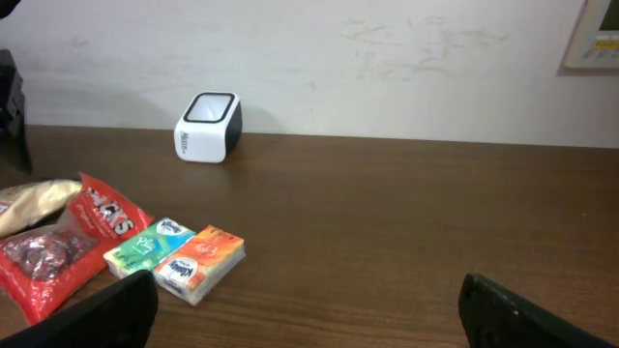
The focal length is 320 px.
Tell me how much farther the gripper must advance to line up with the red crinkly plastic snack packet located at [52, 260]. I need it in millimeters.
153 millimeters from the fingertips.
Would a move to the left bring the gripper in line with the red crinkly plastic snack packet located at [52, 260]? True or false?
True
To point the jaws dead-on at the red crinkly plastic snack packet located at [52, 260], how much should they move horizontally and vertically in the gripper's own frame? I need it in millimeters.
You'd move 234 millimeters left and 121 millimeters down.
